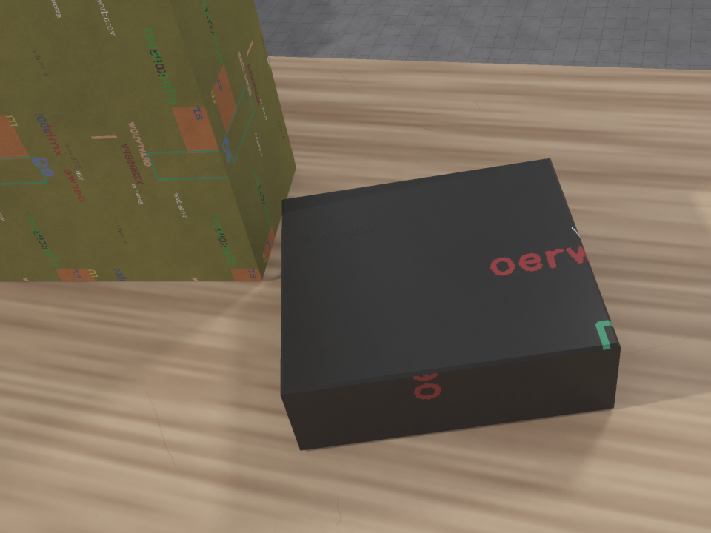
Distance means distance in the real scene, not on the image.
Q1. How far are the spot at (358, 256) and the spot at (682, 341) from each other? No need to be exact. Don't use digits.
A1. Nine centimetres.

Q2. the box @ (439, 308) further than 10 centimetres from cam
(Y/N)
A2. Y.

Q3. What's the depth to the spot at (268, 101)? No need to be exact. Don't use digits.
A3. Twenty-seven centimetres.

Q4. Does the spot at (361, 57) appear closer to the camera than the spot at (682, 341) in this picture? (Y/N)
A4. N.

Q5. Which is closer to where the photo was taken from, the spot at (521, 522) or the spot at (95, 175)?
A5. The spot at (521, 522).

